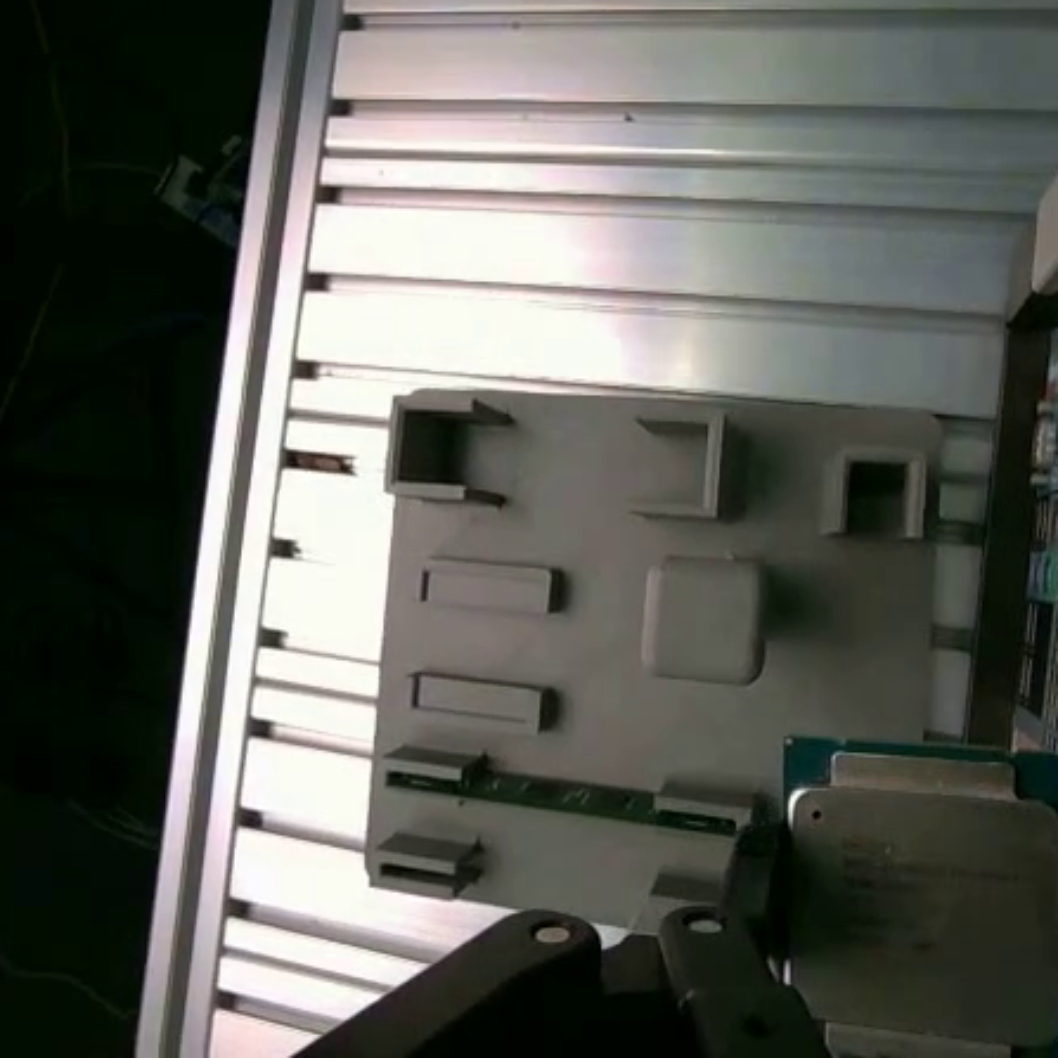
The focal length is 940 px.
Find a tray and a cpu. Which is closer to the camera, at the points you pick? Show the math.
Tray: pixel (671, 635), depth ≈ 22.4 cm
Cpu: pixel (921, 905), depth ≈ 12.0 cm
Comparison: 12.0 < 22.4
Answer: cpu
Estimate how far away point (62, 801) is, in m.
1.332
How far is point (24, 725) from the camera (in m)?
1.356
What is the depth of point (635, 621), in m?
0.350
